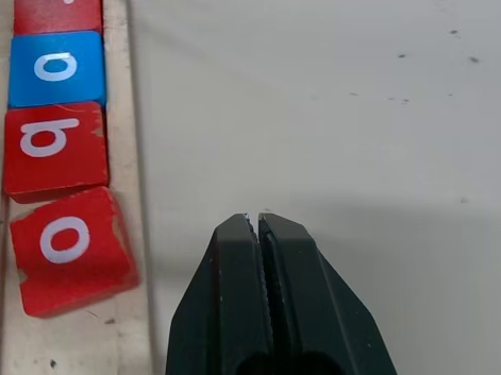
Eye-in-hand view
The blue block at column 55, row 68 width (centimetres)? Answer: 3.2 cm
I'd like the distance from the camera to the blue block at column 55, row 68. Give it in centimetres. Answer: 14.6 cm
